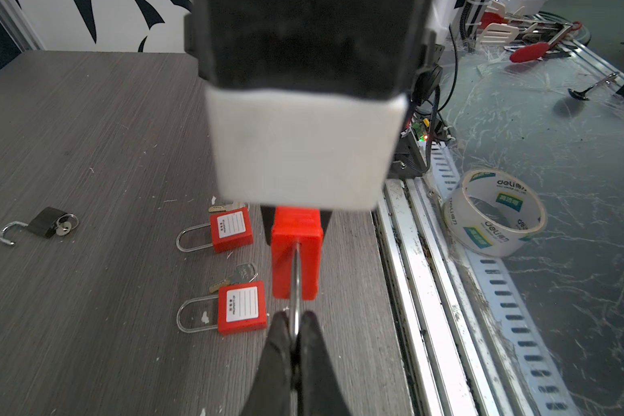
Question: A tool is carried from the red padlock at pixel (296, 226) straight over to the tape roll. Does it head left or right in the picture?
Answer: right

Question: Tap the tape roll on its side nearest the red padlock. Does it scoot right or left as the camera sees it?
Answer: right

